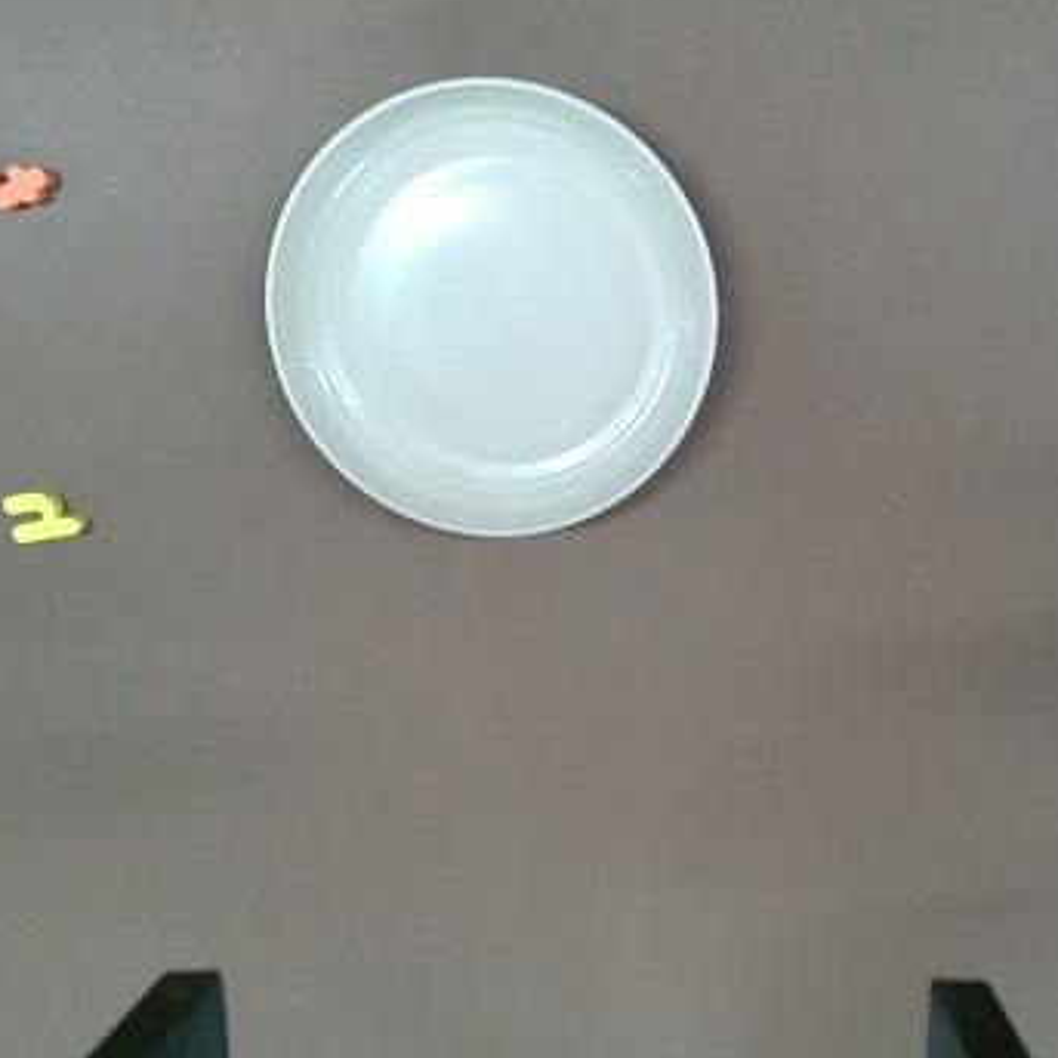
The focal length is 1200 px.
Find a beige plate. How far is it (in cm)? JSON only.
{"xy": [491, 306], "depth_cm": 54.5}
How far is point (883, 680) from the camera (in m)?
0.60
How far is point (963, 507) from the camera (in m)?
0.57
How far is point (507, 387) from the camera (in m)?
0.56
